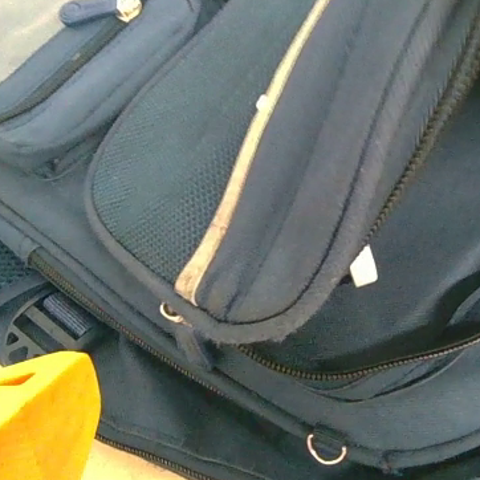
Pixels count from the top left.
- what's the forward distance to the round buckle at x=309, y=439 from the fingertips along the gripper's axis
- 5.0 centimeters
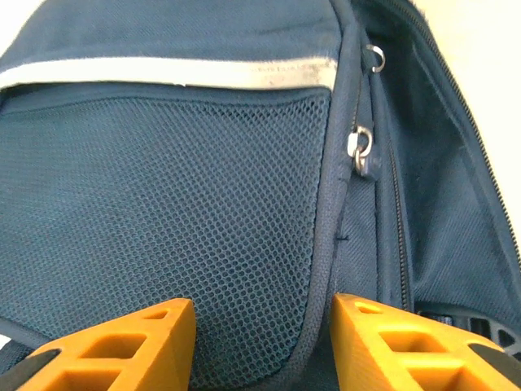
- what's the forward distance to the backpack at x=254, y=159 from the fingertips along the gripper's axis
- 3.3 centimeters
